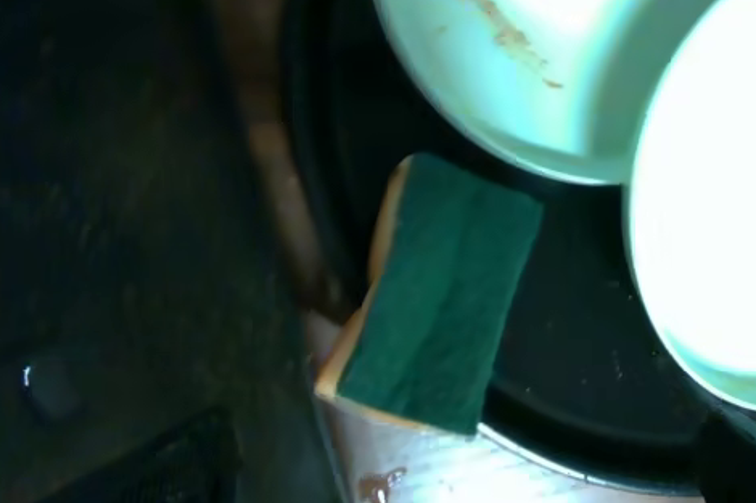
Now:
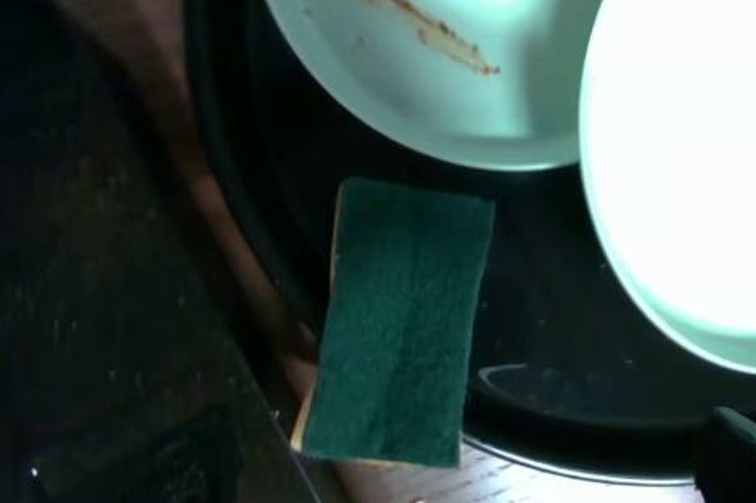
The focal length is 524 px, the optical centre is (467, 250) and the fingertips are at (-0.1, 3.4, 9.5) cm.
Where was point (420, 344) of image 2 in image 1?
[454, 319]
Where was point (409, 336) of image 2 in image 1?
[444, 311]
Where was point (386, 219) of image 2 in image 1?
[445, 197]
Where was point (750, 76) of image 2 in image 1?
out of view
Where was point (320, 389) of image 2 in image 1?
[364, 339]
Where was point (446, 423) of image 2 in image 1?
[471, 393]
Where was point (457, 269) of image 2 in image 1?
[500, 257]
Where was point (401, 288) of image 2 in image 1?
[446, 264]
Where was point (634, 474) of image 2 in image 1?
[609, 476]
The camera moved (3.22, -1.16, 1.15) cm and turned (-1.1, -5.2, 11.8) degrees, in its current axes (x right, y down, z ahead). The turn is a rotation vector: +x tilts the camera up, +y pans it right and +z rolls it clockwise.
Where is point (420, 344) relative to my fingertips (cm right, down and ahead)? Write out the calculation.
Same point in image 1: (454, 319)
Lens distortion: small
Without the rotation = (454, 319) rotated by (1.1, 5.2, -11.8) degrees = (515, 305)
Shift in x = 515 - 420 = 95 px
Pixels from centre = 515 - 467 = 48 px
Depth = (focal length · move right - pixels from centre · move ahead) / shift = (524 · 3.22 - 48 · 1.15) / 95 = (1687.28 - 55.2) / 95 = 1632.08 / 95 = 17.2 cm
Right of the camera = (x - centre x) · depth / focal length = (420 - 467) · 17.2 / 524 = -1.5 cm
Down from the camera = (y - centre y) · depth / focal length = (344 - 250) · 17.2 / 524 = 3.1 cm
From the fingertips = (right, down, depth) - fingertips = (-1.5, 3.1, 17.2) - (-0.1, 3.4, 9.5) = (-1.4, -0.3, 7.7) cm
If I closed now, would that point be between the fingertips? no
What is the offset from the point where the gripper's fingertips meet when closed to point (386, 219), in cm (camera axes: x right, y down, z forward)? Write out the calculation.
Same point in image 1: (445, 197)
Lens distortion: small
Without the rotation = (445, 197) rotated by (1.1, 5.2, -11.8) degrees = (481, 188)
Shift in x = 481 - 386 = 95 px
Pixels from centre = 481 - 467 = 14 px
Depth = (focal length · move right - pixels from centre · move ahead) / shift = (524 · 3.22 - 14 · 1.15) / 95 = (1687.28 - 16.1) / 95 = 1671.18 / 95 = 17.6 cm
Right of the camera = (x - centre x) · depth / focal length = (386 - 467) · 17.6 / 524 = -2.7 cm
Down from the camera = (y - centre y) · depth / focal length = (219 - 250) · 17.6 / 524 = -1.0 cm
From the fingertips = (right, down, depth) - fingertips = (-2.7, -1.0, 17.6) - (-0.1, 3.4, 9.5) = (-2.6, -4.4, 8.1) cm
If I closed now, would that point be between the fingertips? no
